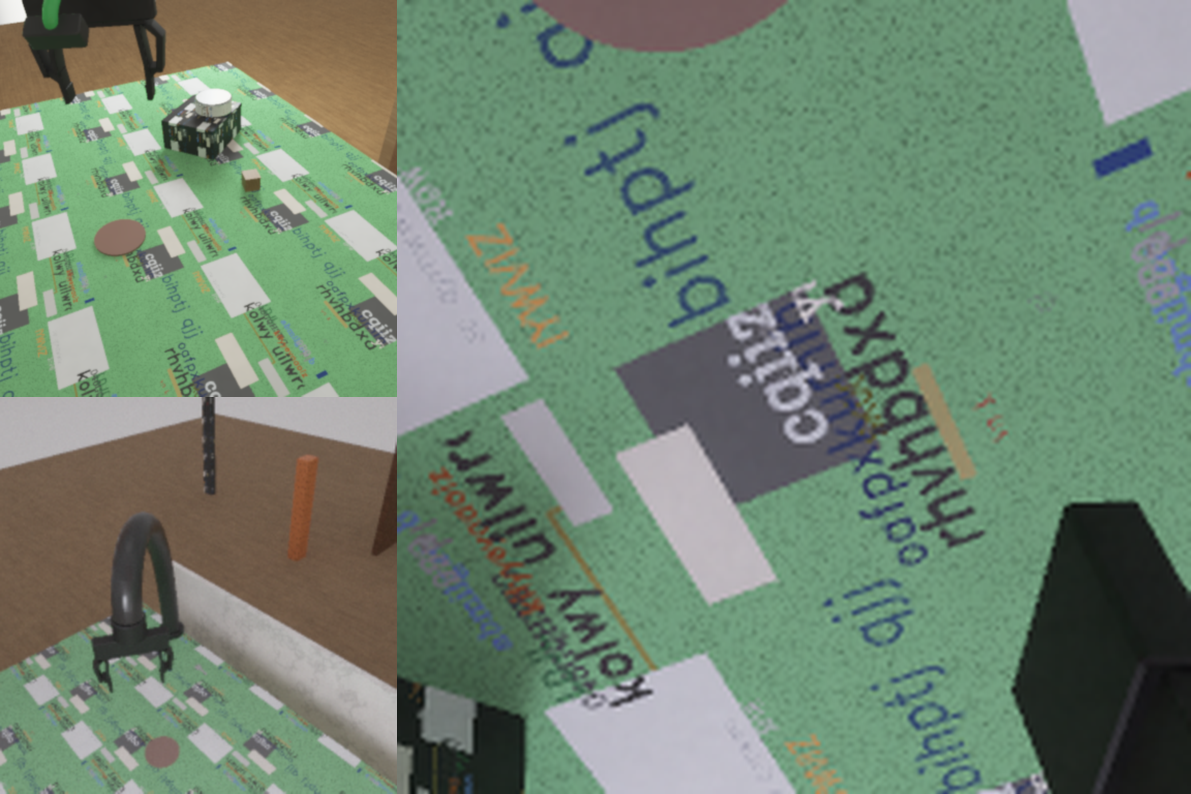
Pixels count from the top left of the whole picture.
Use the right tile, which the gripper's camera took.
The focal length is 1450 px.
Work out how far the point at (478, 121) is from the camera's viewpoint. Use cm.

39.3 cm.

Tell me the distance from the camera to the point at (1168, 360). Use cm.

47.4 cm.

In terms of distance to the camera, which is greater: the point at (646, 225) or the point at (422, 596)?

The point at (422, 596).

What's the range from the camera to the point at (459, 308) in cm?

42.6 cm.

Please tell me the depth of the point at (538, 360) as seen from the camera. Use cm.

44.0 cm.

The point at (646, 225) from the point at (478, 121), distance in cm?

5.7 cm.

